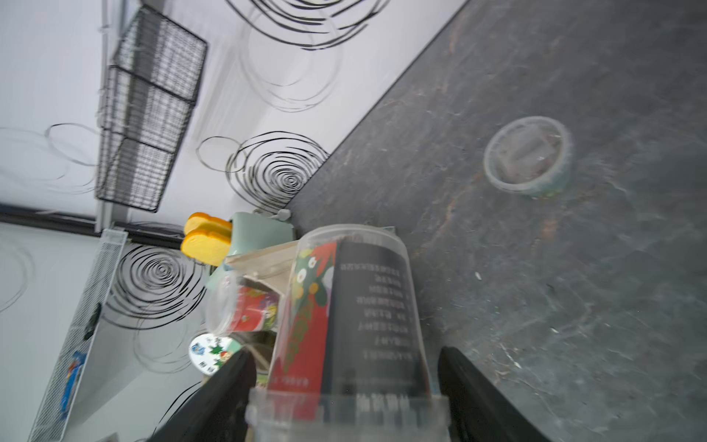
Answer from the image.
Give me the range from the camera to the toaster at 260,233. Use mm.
574 mm
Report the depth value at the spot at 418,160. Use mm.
407 mm
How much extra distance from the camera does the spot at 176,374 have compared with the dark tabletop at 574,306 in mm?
491 mm
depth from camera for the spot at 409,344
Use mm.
77 mm
